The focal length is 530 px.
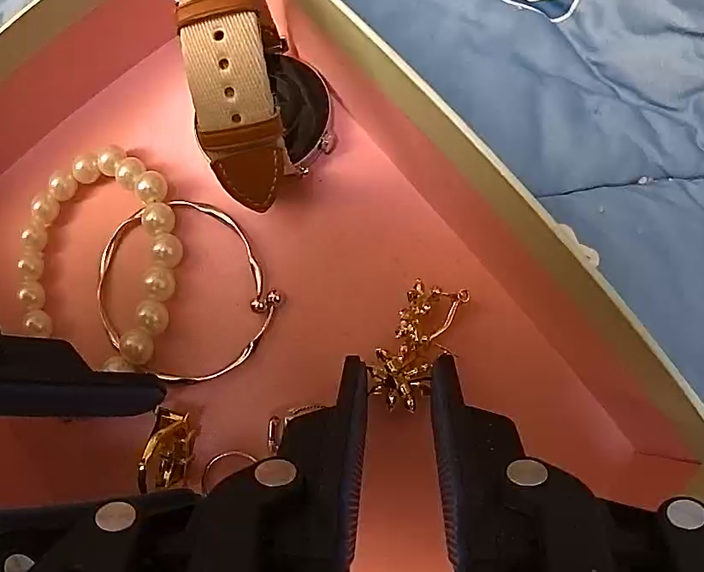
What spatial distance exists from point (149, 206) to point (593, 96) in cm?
13.9

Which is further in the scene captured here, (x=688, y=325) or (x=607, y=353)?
(x=688, y=325)

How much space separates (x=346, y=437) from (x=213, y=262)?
0.229 ft

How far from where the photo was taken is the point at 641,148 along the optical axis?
5.59 inches

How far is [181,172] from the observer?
14.8 centimetres

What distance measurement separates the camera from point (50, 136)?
152 mm

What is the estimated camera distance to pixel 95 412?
11.6 cm

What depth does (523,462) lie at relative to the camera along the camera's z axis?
8.2 centimetres

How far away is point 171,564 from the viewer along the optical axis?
7.0 centimetres

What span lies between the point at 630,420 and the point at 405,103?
9.6 centimetres

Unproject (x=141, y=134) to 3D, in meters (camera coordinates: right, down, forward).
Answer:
(-0.067, -0.046, 0.150)

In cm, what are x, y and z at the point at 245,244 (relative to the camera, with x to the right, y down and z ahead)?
(-2.9, -1.1, 14.1)

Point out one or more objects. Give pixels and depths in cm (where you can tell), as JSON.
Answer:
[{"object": "watch", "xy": [244, 84], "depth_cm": 9.8}, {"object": "gold flower earring", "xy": [397, 381], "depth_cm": 13.4}, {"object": "pearl bracelet", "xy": [54, 230]}, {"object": "pink-lined box", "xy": [525, 289], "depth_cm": 12.3}, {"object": "gold bangle", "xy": [192, 300]}]

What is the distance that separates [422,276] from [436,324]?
14mm

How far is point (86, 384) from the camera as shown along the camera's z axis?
0.353 feet

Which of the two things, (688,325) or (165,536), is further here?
(688,325)

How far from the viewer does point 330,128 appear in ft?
0.475

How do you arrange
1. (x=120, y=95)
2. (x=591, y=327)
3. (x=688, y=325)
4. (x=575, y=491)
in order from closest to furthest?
(x=575, y=491)
(x=591, y=327)
(x=688, y=325)
(x=120, y=95)
